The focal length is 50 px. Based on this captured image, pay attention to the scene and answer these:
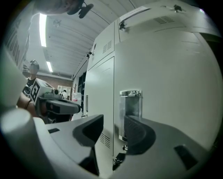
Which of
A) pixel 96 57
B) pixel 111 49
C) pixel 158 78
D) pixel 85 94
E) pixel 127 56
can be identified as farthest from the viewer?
pixel 85 94

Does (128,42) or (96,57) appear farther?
(96,57)

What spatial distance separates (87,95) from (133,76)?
0.971ft

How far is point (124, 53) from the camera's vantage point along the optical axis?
156mm

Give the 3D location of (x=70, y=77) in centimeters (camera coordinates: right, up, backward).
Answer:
(-353.8, 90.6, -360.7)

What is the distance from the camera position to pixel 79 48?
1480mm

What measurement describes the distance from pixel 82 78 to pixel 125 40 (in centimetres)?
322.7

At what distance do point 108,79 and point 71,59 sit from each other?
3.020m

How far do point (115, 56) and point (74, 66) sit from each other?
11.393ft

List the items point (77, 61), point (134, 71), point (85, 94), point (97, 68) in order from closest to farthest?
1. point (134, 71)
2. point (97, 68)
3. point (85, 94)
4. point (77, 61)

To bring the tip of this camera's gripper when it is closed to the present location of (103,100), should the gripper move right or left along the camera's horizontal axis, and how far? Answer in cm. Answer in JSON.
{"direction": "left", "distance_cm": 3.0}

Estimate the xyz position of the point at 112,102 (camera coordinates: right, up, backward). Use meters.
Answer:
(-0.003, -0.044, -0.168)

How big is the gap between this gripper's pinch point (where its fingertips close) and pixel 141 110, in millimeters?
73

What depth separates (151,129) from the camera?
1.74 inches

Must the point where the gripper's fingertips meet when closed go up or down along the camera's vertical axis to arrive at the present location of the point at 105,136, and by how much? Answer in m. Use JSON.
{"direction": "down", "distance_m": 0.138}

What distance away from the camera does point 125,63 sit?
0.494ft

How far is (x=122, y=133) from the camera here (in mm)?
128

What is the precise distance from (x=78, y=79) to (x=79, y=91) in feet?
3.391

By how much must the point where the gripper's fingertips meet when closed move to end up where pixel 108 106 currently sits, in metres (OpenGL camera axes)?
(-0.010, -0.009, -0.071)

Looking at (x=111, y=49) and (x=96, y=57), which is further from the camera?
(x=96, y=57)

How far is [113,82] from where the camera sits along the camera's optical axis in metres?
0.175

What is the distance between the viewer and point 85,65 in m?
2.215

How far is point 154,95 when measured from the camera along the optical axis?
0.088 metres

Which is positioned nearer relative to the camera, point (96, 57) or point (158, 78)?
point (158, 78)

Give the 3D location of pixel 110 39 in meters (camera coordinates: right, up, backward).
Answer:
(-0.015, 0.275, -0.232)

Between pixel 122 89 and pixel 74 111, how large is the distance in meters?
0.149

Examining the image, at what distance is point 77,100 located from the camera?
4.567 feet
